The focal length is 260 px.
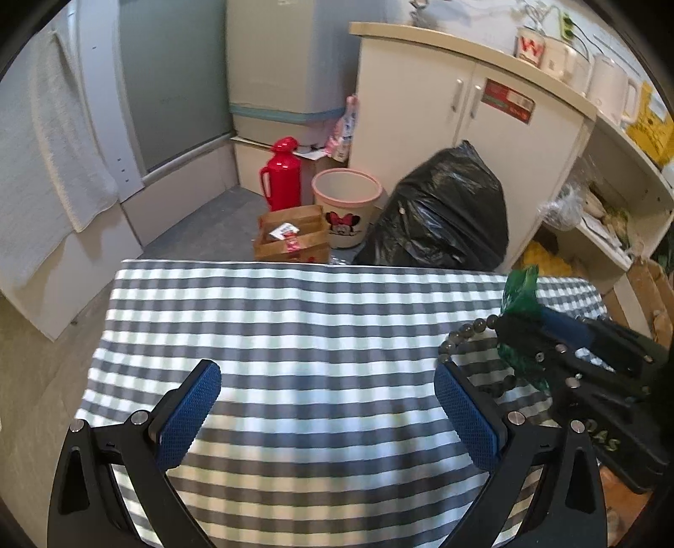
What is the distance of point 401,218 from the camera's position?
27.42 inches

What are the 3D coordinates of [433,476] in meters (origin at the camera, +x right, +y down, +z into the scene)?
(0.065, 0.115, 0.119)

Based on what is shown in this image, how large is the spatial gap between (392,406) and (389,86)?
83.2 cm

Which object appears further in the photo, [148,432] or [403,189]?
[403,189]

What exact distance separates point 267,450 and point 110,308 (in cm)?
17.7

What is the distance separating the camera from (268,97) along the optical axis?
73.3 cm

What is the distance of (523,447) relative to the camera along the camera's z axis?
4.9 centimetres

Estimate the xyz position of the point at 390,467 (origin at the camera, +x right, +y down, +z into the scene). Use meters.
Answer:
(0.038, 0.106, 0.125)

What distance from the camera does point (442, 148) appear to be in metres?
0.645

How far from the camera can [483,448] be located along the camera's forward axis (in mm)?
61

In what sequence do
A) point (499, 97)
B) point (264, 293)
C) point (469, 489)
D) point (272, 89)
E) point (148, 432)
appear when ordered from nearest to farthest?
point (148, 432), point (469, 489), point (264, 293), point (499, 97), point (272, 89)

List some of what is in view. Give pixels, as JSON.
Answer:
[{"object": "dark bead bracelet", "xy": [463, 332]}]

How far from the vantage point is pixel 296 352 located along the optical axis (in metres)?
0.169

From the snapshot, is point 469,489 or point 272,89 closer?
point 469,489

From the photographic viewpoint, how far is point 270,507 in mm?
107

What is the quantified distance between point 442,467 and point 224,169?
1.307 meters

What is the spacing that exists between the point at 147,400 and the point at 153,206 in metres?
1.041

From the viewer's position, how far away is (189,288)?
0.614 feet
